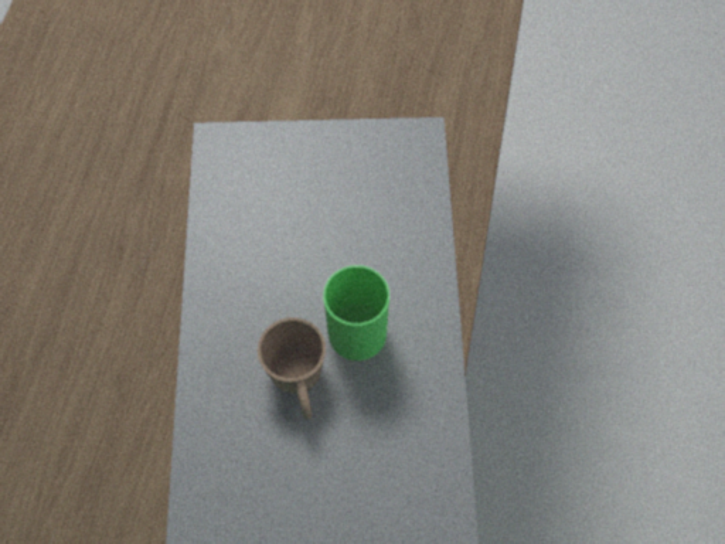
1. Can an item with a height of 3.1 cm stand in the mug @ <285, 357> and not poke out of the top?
Yes.
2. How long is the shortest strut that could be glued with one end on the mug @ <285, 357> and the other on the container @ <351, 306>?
Approx. 1.1 cm.
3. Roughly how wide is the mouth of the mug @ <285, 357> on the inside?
Approx. 6.7 cm.
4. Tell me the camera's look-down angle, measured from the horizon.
Approx. 64°.
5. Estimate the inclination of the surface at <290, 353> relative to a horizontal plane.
Approx. 1°.
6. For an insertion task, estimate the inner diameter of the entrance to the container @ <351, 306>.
Approx. 6.6 cm.
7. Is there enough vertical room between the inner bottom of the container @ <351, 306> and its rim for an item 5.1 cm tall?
Yes.
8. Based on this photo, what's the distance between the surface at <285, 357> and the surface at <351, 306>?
Approx. 9.7 cm.
